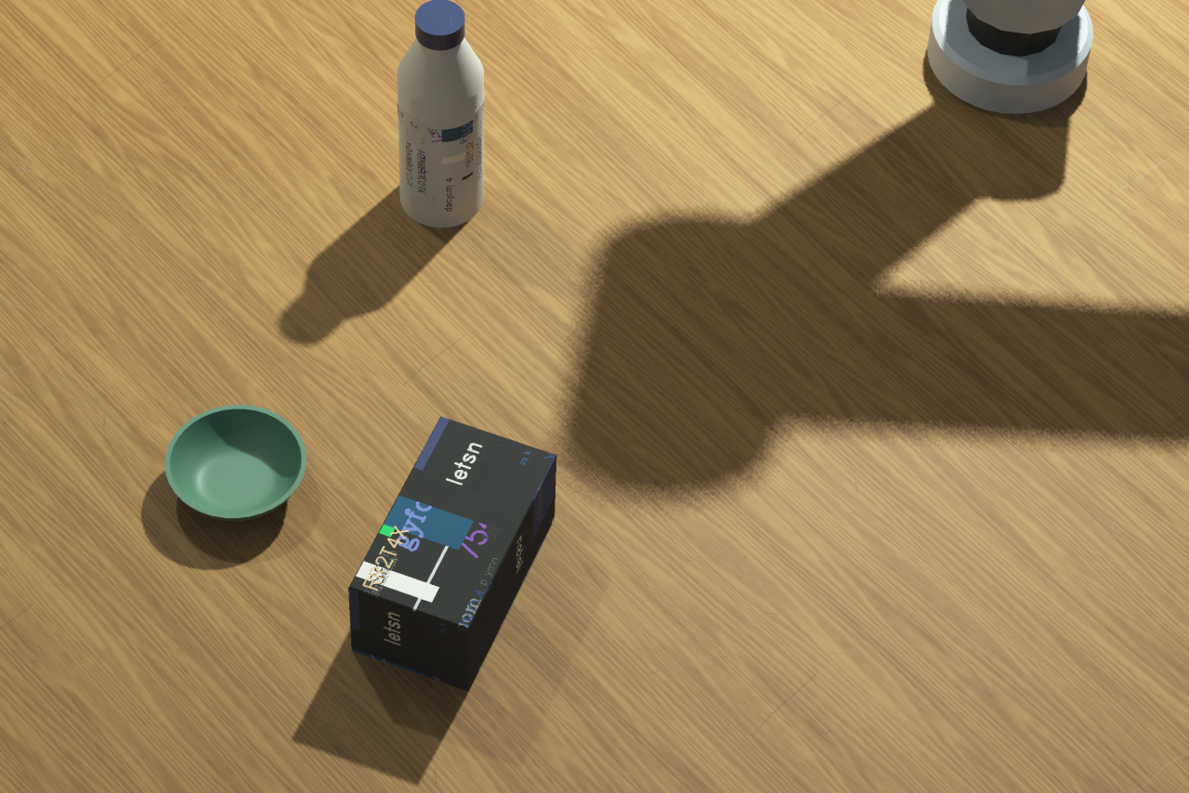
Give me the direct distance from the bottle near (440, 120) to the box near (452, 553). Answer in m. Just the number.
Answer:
0.30
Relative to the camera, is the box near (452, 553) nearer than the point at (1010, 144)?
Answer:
yes
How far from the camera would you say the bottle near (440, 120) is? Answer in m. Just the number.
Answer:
2.02
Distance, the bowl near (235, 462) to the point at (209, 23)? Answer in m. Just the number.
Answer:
0.37
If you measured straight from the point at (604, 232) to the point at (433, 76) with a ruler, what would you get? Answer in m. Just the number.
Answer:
0.17
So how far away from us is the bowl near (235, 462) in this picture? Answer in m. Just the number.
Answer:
1.97
